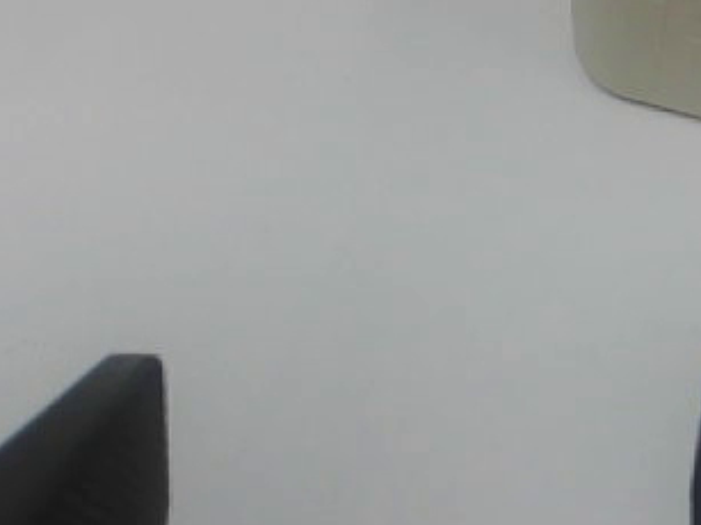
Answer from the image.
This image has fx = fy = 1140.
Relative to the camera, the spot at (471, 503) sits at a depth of 37 centimetres.
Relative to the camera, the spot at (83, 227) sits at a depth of 45 centimetres.
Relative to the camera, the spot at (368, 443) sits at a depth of 38 centimetres.
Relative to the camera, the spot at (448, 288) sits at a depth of 41 centimetres.
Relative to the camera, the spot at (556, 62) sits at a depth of 47 centimetres.
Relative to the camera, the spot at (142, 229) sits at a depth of 45 centimetres.
